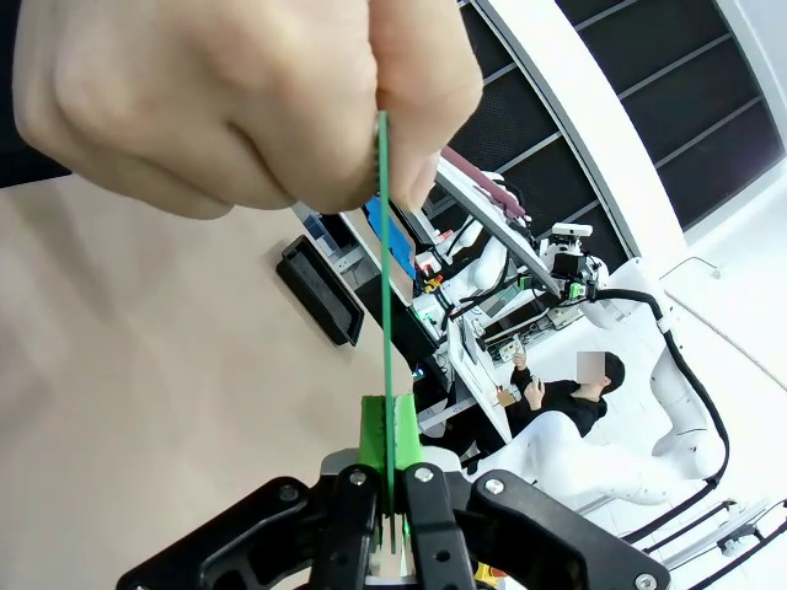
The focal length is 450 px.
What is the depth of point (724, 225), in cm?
404.7
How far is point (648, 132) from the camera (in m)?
4.003
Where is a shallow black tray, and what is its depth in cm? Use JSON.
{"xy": [332, 307], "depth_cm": 76.3}
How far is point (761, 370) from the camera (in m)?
2.376
